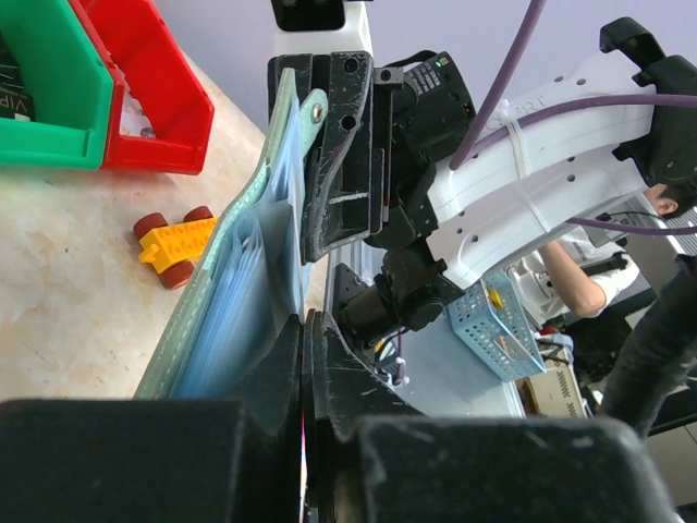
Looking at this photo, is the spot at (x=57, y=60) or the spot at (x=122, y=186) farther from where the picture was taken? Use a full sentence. Of the pair the spot at (x=57, y=60) and the spot at (x=122, y=186), the one farther out is the spot at (x=122, y=186).
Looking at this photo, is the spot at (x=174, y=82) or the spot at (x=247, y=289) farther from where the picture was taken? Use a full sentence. Of the pair the spot at (x=174, y=82) and the spot at (x=247, y=289), the one farther out is the spot at (x=174, y=82).
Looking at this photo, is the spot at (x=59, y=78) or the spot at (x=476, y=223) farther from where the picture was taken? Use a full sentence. Of the pair the spot at (x=59, y=78) and the spot at (x=476, y=223), the one farther out is the spot at (x=476, y=223).
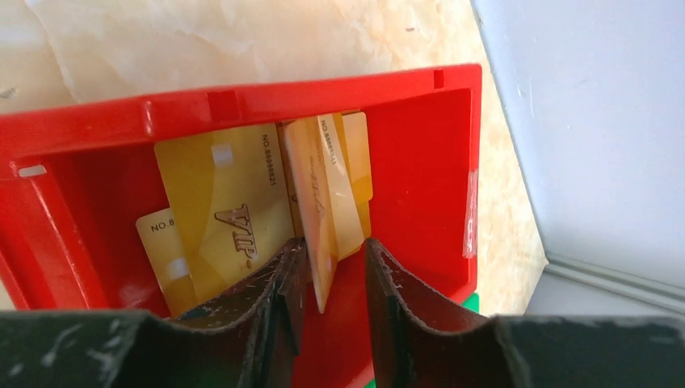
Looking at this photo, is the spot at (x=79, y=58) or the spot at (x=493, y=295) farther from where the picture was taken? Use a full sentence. Of the pair the spot at (x=79, y=58) and the spot at (x=493, y=295), the one farther out is the spot at (x=493, y=295).
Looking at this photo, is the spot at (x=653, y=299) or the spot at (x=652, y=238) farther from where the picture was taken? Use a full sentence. Of the pair the spot at (x=653, y=299) and the spot at (x=652, y=238), the one farther out is the spot at (x=653, y=299).
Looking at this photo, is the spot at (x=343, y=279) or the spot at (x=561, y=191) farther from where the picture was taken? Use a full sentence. Of the pair the spot at (x=343, y=279) and the spot at (x=561, y=191), the one farther out is the spot at (x=561, y=191).
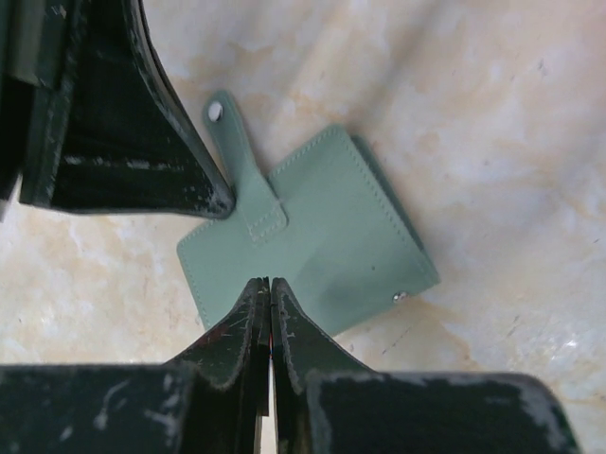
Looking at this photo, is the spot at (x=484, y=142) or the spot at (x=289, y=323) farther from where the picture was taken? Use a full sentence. Of the pair the spot at (x=484, y=142) and the spot at (x=289, y=323), the one farther out is the spot at (x=484, y=142).
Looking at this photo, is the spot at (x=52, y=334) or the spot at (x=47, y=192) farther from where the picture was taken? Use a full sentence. Of the pair the spot at (x=52, y=334) and the spot at (x=47, y=192), the one farther out is the spot at (x=52, y=334).
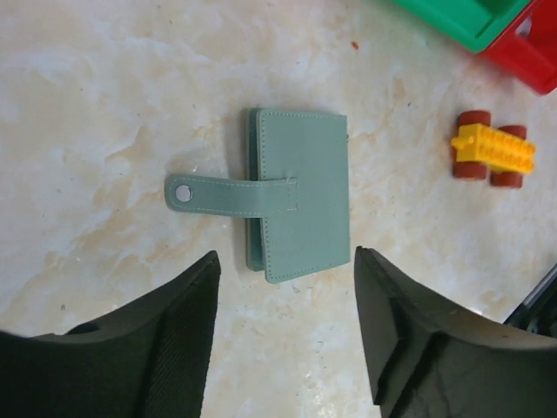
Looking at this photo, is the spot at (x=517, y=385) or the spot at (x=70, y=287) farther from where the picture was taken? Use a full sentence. Of the pair the spot at (x=517, y=385) and the spot at (x=70, y=287), the one farther out is the spot at (x=70, y=287).
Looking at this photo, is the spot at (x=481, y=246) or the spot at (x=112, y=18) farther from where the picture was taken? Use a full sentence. Of the pair the spot at (x=481, y=246) and the spot at (x=112, y=18), the one farther out is the spot at (x=481, y=246).
